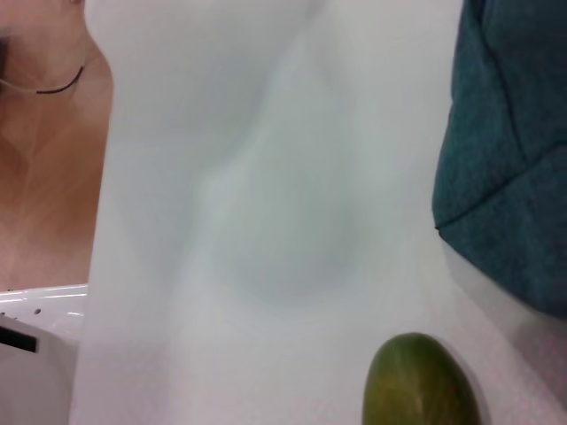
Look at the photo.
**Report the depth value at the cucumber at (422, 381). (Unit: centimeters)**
around 19.5 cm

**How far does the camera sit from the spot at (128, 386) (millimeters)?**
around 226 mm

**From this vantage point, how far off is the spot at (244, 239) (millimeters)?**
around 245 mm

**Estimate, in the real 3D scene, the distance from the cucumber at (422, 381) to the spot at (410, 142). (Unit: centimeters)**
around 11.2 cm

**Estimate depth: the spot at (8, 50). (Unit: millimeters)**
around 1314 mm

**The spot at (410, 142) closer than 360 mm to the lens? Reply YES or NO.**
YES

